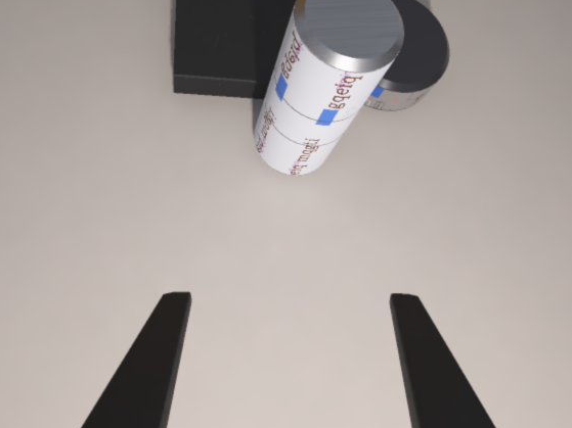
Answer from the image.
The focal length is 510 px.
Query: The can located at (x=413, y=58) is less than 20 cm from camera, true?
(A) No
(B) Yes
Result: A
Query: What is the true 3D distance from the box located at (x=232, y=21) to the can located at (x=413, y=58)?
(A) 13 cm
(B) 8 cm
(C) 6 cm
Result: A
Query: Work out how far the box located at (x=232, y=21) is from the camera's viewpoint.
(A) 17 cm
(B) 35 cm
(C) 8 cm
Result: B
